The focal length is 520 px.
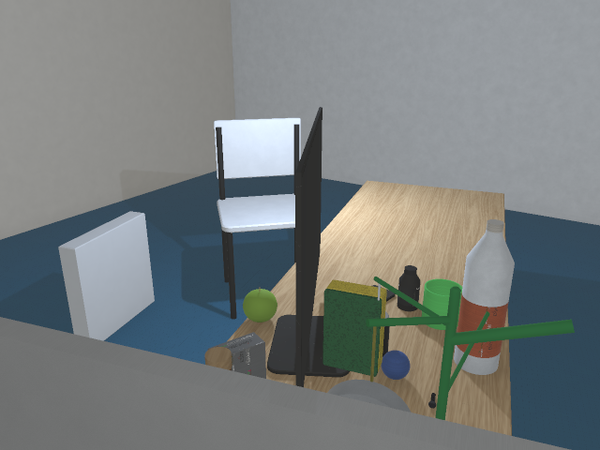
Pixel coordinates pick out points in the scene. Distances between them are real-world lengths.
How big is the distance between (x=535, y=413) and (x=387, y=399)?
157.1 cm

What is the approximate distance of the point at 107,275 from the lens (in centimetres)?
219.1

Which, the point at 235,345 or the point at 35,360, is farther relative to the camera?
the point at 235,345

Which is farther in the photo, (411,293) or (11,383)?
(411,293)

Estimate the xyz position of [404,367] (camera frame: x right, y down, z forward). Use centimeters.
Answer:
(20.2, 27.4, 99.6)

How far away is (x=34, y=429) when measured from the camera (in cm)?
39.2

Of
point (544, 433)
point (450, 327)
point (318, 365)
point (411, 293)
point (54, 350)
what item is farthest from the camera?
point (544, 433)

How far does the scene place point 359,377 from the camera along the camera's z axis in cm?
103.0

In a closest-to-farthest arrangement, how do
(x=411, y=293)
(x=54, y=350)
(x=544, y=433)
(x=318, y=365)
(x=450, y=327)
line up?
(x=54, y=350) → (x=450, y=327) → (x=318, y=365) → (x=411, y=293) → (x=544, y=433)

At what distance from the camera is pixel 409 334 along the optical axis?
1176 mm

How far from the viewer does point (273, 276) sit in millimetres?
2813

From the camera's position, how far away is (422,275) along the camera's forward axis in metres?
1.459

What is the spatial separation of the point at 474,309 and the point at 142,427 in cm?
78.7

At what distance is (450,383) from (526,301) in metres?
2.208

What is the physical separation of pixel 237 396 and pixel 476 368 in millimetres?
845

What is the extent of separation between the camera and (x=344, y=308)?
0.641 meters

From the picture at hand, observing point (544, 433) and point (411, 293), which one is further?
point (544, 433)

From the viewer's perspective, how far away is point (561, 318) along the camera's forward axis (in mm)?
2402

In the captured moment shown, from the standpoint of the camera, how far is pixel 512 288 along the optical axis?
105.52 inches

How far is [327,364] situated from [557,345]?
187.8 cm

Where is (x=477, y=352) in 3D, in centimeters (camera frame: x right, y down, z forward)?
(35.1, 25.3, 102.2)

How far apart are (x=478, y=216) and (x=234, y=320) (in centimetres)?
117.1

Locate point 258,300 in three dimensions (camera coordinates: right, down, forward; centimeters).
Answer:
(-9.6, 17.3, 118.7)
